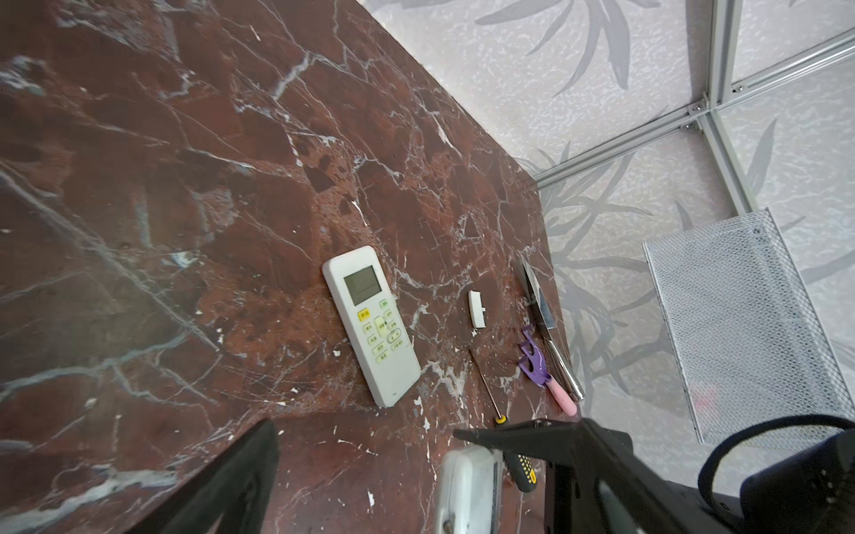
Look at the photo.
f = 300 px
viewer distance to the small white cover at pixel <478, 308> (mm) = 431
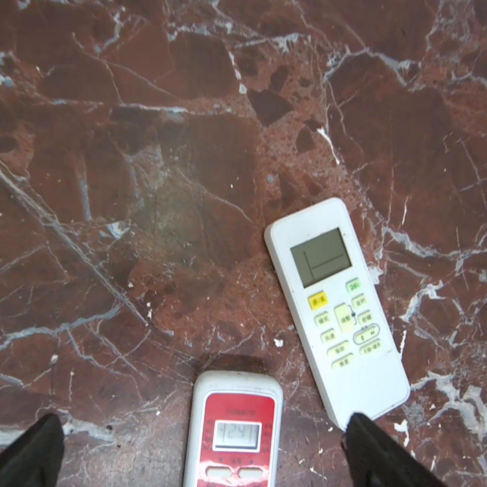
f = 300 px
viewer distance to the red-and-white remote at pixel <230, 452> (mm) = 172
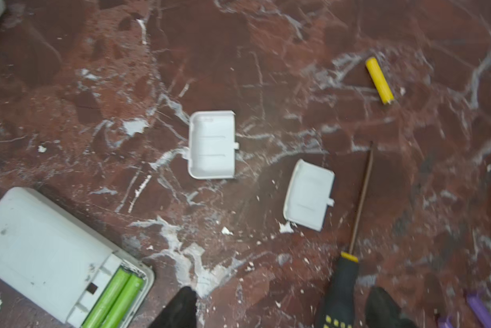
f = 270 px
viewer distance to the screwdriver at pixel <335, 317> (mm) = 194
